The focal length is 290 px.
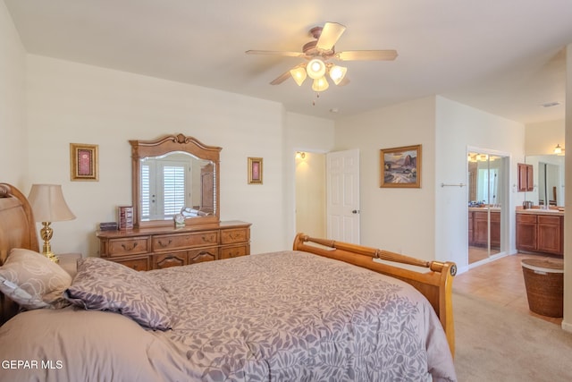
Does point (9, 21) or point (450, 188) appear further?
point (450, 188)

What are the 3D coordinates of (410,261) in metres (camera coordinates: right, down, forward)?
(0.83, 0.47, 1.92)

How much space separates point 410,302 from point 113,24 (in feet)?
9.66

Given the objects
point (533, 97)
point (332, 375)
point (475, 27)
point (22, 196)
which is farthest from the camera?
point (533, 97)

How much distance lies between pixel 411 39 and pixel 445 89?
161cm

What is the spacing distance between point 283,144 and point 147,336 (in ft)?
12.8

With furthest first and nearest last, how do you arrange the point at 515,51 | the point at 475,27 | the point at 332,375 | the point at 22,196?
the point at 515,51, the point at 475,27, the point at 22,196, the point at 332,375

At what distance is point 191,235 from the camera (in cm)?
331

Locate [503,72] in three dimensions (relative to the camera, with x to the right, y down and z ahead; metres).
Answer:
(2.47, -1.34, 3.28)

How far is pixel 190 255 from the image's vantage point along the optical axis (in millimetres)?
3297

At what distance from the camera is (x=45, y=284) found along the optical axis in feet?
4.10

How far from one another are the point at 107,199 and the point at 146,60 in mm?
1549

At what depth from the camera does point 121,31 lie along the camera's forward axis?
7.98 ft

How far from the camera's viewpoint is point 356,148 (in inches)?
205

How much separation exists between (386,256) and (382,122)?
10.8 ft

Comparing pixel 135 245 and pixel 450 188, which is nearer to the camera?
pixel 135 245

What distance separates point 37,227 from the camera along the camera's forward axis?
285cm

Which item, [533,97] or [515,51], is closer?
[515,51]

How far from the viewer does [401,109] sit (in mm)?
4477

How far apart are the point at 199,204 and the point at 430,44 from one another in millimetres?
3058

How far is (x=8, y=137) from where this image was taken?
218cm

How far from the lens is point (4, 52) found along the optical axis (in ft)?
6.80

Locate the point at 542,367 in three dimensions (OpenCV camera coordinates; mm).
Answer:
(1933, 1324, 2178)
